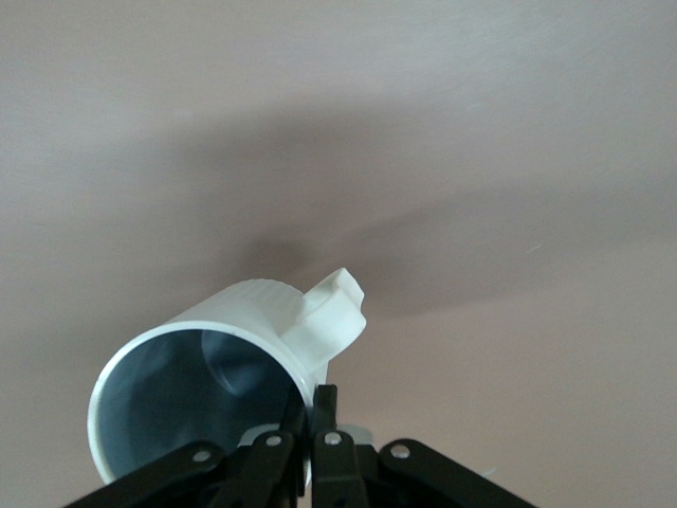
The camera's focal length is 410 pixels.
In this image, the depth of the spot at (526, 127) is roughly 27 cm.
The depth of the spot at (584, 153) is 28 cm.
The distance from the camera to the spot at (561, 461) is 37 cm.
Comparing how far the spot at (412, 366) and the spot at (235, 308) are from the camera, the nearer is the spot at (235, 308).
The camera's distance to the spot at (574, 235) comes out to 30 cm.
